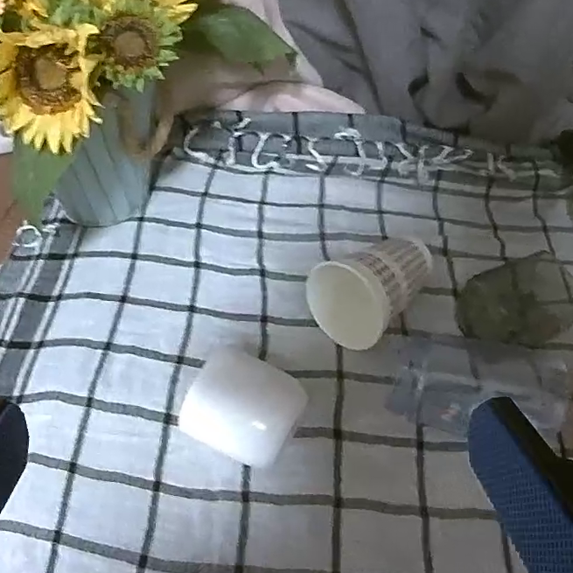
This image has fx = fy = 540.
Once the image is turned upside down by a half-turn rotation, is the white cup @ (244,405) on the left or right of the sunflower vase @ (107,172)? left
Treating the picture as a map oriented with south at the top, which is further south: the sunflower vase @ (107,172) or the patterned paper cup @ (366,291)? the sunflower vase
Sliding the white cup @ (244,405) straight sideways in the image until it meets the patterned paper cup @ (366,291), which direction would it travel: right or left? right
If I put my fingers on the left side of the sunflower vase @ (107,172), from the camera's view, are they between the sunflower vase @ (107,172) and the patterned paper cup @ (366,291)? no
